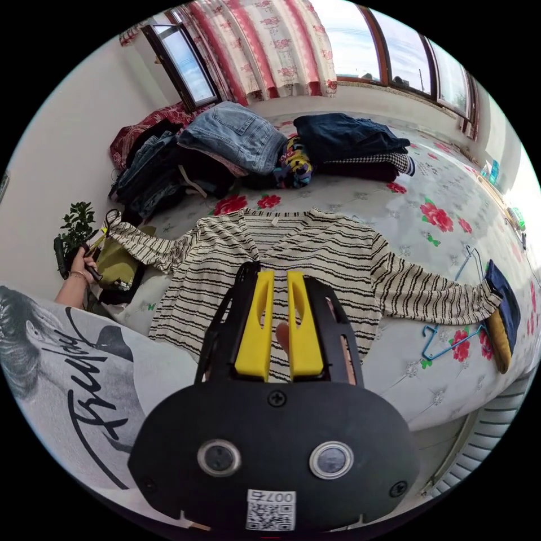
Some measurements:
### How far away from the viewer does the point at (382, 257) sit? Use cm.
roughly 27.0 centimetres

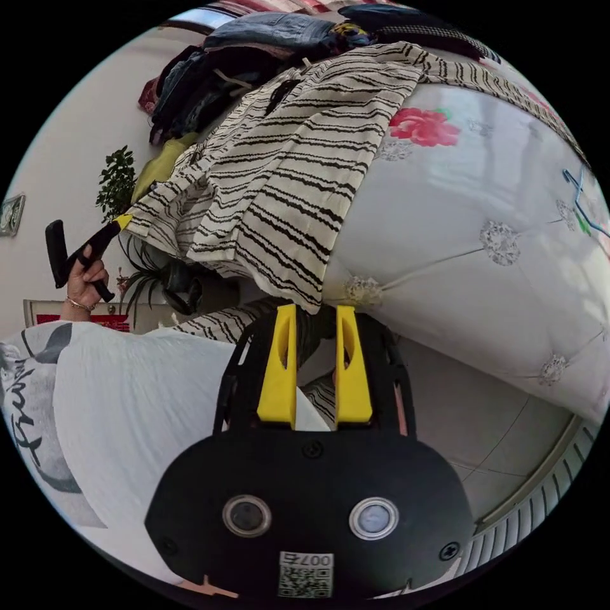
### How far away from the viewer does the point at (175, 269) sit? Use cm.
roughly 120.4 centimetres

